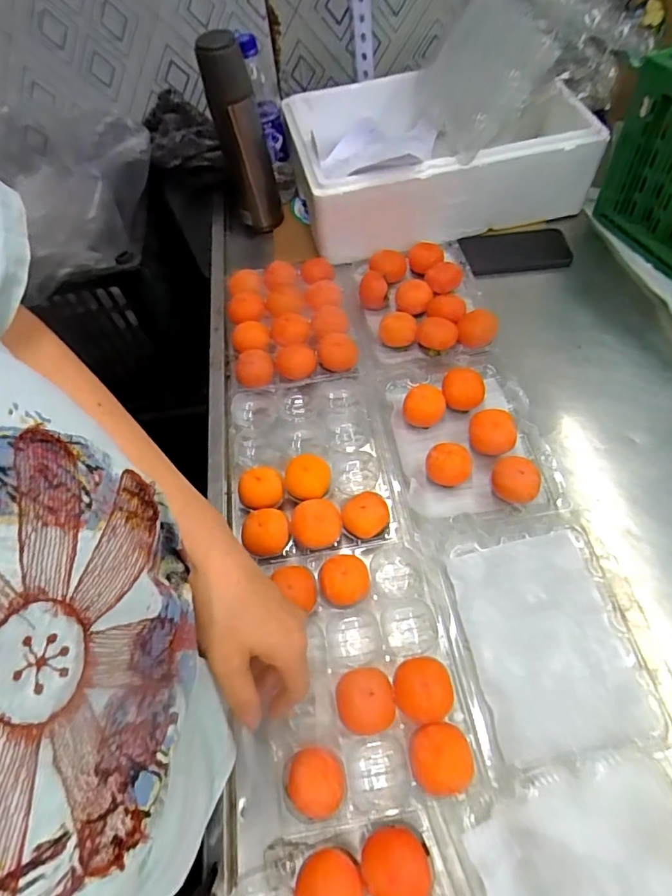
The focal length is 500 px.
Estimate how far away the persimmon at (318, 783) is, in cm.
41.6
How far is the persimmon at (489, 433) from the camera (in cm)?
56.9
